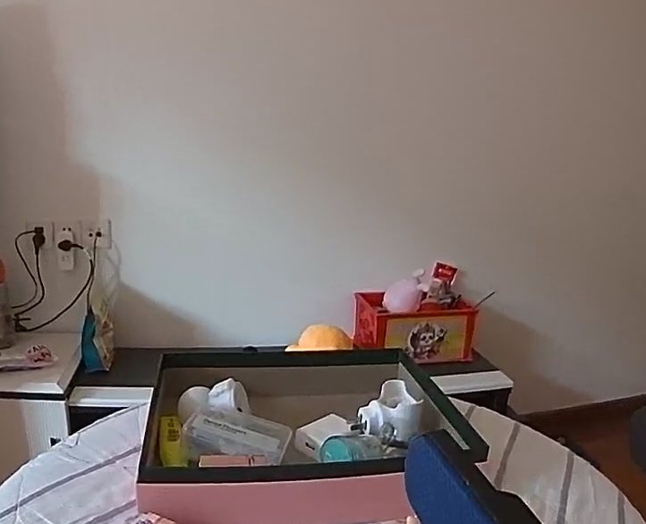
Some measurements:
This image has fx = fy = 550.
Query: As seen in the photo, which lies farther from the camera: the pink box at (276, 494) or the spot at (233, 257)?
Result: spot at (233, 257)
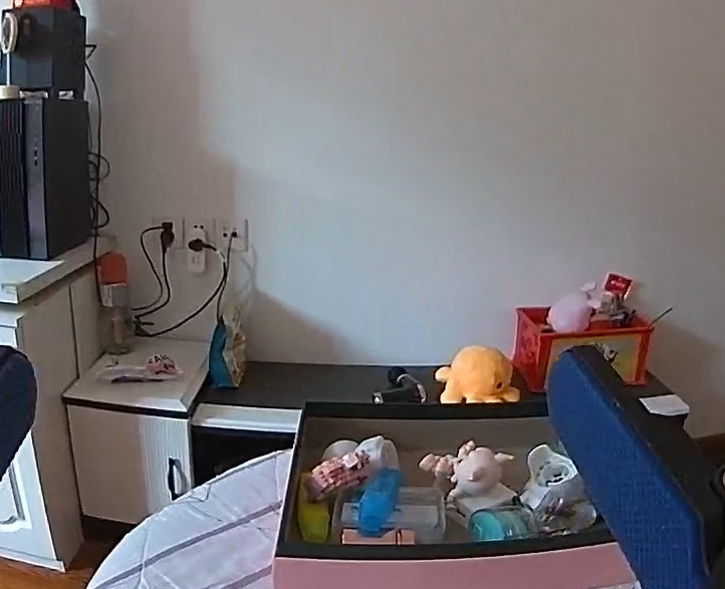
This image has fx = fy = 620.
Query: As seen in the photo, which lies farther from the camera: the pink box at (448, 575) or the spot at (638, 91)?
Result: spot at (638, 91)
